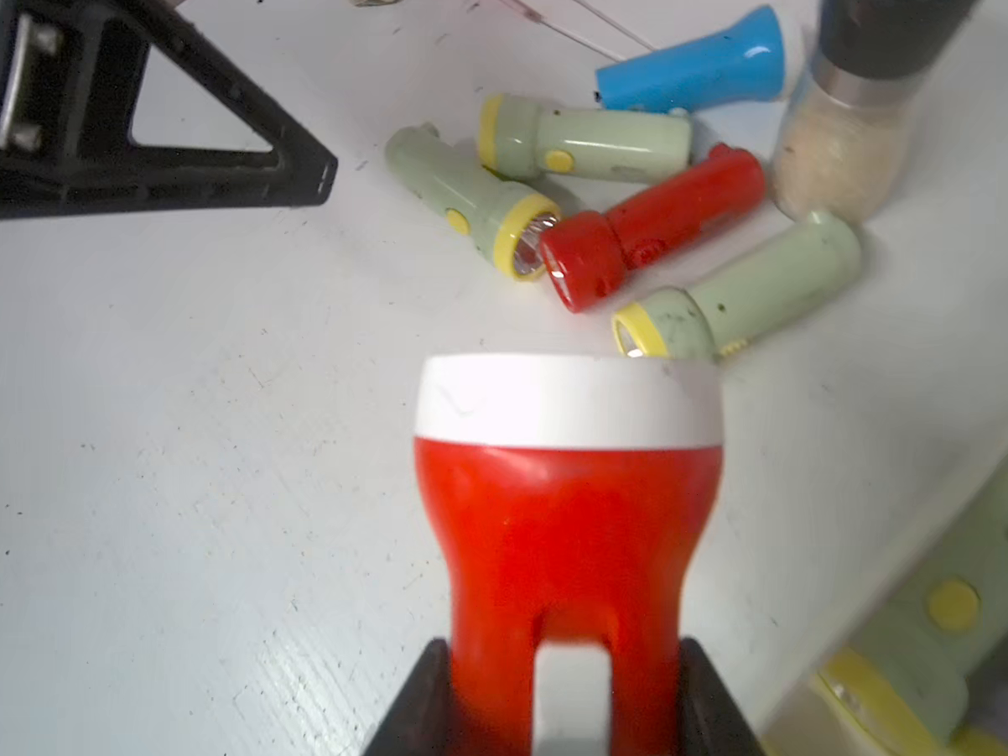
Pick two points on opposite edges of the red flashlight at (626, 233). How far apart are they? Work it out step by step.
Actual span ≈ 12.4 cm
Edges: (550, 278), (755, 158)
Span in pixels = √((755 - 550)² + (278 - 158)²) = 238 px
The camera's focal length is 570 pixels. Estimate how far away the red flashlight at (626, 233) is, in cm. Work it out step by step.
Distance from the camera = focal length · actual span / span in pixels = 570 · 12.4 / 238 = 29.7 cm
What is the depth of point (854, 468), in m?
0.260
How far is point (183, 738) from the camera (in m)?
0.257
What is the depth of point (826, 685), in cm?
20.1
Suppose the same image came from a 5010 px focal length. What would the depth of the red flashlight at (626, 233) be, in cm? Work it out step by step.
Distance from the camera = focal length · actual span / span in pixels = 5010 · 12.4 / 238 = 261.0 cm
